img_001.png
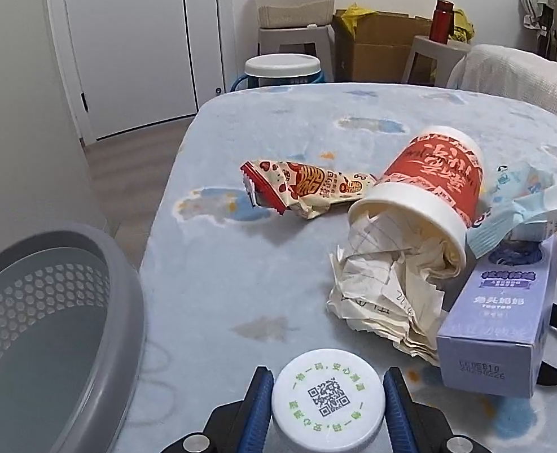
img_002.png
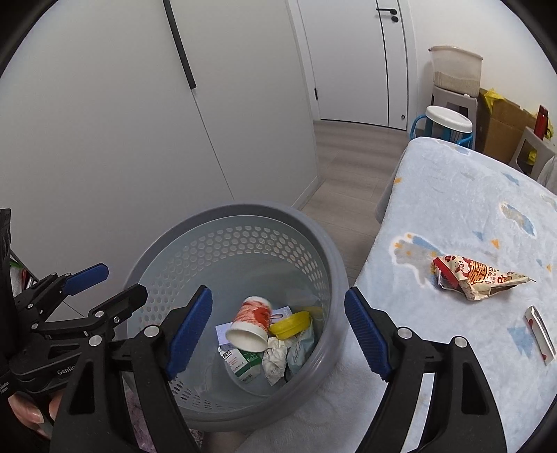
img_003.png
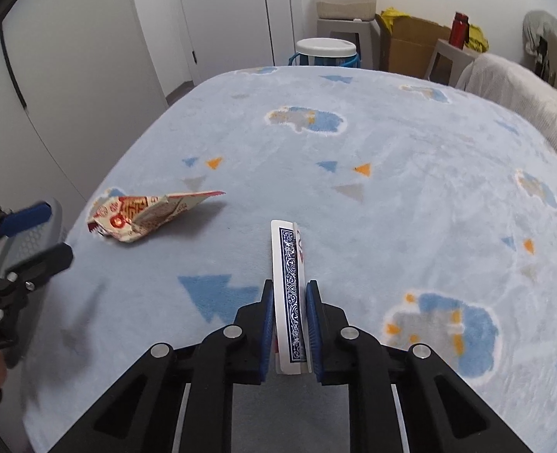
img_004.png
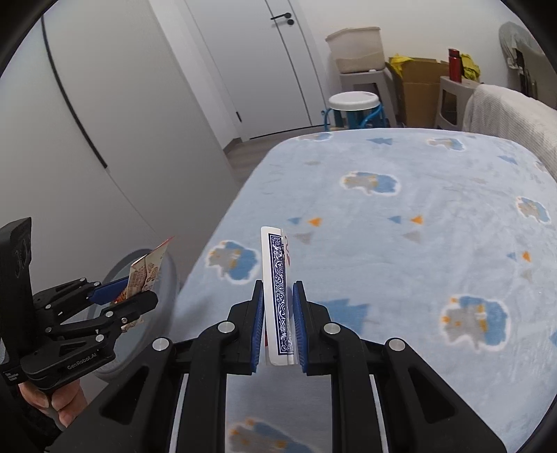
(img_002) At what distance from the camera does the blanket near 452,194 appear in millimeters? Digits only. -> 231
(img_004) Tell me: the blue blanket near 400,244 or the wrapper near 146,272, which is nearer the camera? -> wrapper
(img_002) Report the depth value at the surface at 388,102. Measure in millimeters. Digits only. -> 1277
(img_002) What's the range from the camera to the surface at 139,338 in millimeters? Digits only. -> 63
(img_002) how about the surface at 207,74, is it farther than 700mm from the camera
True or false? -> False
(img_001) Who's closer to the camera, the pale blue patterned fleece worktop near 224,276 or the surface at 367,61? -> pale blue patterned fleece worktop near 224,276
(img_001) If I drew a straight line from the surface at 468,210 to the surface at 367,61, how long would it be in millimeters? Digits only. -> 1449
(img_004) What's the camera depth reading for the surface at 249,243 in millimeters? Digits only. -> 288
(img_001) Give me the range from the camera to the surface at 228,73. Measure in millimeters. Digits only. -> 1709
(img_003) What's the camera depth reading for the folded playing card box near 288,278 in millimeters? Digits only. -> 124
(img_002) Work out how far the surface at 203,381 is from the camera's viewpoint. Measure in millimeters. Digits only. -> 275
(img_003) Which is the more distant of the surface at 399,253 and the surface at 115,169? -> surface at 115,169
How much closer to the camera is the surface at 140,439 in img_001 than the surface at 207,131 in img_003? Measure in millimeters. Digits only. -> 109
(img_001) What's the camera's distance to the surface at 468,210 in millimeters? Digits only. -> 170
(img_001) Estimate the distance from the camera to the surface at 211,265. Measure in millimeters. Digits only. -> 233
